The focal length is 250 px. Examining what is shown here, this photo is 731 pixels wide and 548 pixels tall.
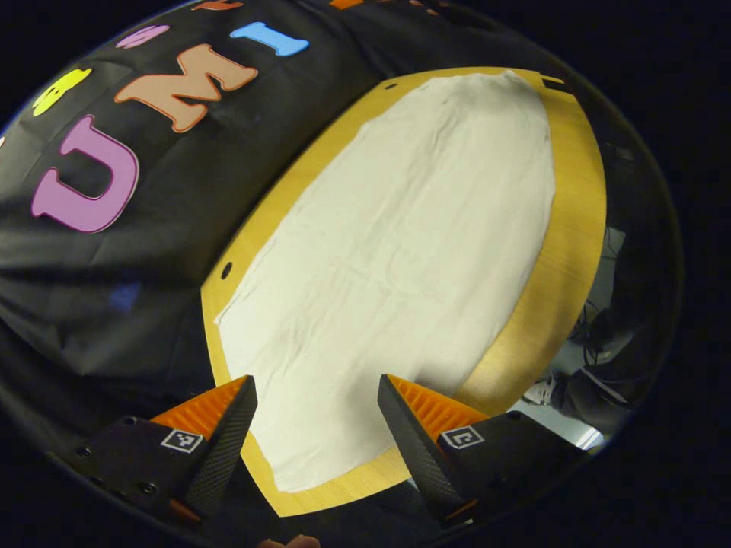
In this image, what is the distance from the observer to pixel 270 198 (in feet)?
2.069

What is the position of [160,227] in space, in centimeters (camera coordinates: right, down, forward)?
(-52.5, -14.5, 46.1)

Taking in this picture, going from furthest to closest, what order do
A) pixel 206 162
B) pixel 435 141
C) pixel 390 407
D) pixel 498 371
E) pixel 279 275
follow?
pixel 206 162 > pixel 279 275 > pixel 435 141 > pixel 498 371 > pixel 390 407

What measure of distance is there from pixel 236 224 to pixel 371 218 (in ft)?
1.726

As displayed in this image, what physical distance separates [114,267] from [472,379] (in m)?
0.773

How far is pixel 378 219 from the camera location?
0.973ft

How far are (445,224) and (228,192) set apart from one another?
1.999 feet

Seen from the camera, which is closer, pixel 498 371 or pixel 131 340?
pixel 498 371

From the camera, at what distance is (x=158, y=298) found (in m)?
0.518

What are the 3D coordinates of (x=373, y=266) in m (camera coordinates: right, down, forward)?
(0.009, -0.010, 0.266)

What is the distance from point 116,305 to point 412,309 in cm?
74.5

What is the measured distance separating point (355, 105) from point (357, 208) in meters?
0.658

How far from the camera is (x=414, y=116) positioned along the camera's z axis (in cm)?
38.7

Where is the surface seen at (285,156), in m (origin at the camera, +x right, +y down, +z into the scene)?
(-0.231, -0.421, 0.650)

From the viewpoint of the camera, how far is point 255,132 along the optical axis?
1.767 ft

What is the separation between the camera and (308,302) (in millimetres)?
298

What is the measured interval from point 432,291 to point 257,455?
319 millimetres

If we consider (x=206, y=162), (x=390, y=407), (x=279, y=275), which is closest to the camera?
(x=390, y=407)

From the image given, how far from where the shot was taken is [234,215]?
626 mm

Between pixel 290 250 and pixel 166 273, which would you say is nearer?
pixel 290 250

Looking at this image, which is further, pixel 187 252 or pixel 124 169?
pixel 187 252

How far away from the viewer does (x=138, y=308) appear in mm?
465

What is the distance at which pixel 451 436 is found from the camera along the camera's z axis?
6.9 cm
